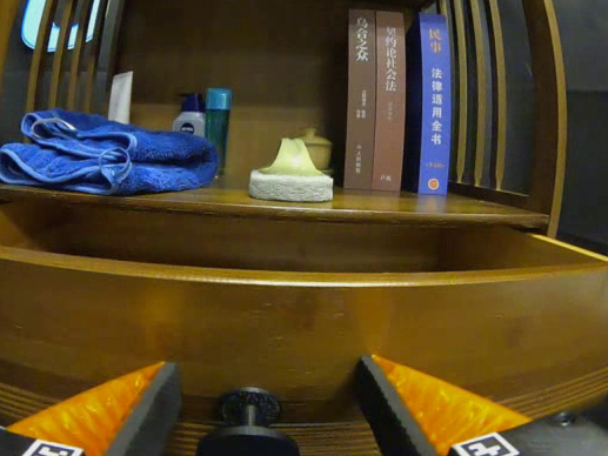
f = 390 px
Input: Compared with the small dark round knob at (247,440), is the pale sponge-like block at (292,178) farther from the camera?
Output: Yes.
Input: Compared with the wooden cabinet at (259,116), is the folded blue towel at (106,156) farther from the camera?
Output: No.
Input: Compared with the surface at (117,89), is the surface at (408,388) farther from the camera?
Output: No.
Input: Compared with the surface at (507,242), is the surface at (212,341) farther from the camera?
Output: No.
